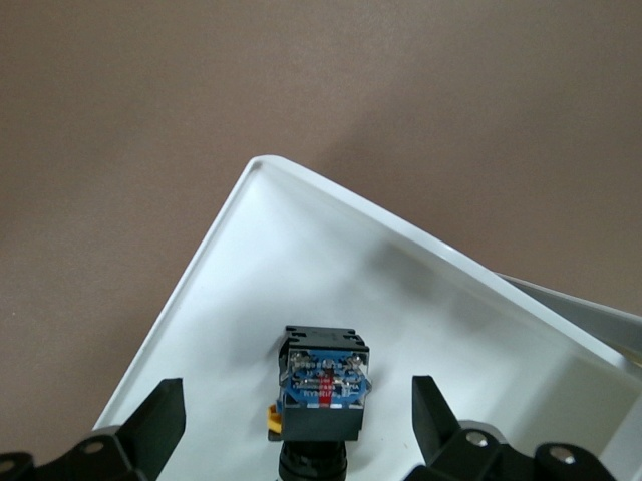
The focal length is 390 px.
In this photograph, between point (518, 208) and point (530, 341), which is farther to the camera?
point (518, 208)

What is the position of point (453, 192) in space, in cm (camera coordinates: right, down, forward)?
(8.9, -3.4, 26.5)

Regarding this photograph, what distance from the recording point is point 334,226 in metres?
0.173

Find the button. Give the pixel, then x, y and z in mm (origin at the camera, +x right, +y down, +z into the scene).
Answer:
(323, 387), at (0, 56, 150)

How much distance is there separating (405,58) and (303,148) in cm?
8.9

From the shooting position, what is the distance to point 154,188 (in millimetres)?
239

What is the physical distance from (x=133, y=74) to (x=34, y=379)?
7.87 inches

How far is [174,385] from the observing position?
141 millimetres

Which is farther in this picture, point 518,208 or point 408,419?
point 518,208

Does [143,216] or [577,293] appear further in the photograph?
[577,293]

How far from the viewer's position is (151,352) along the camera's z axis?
0.168 meters

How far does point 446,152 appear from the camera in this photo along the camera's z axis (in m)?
0.261

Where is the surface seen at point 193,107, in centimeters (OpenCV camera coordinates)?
(-8.0, -8.2, 23.7)

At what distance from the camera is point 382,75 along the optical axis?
0.250 metres

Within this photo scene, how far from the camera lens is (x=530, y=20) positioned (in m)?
0.258

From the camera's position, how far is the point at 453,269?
0.144 meters

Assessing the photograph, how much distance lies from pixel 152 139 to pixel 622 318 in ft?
0.828

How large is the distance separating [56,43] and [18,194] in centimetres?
9.1
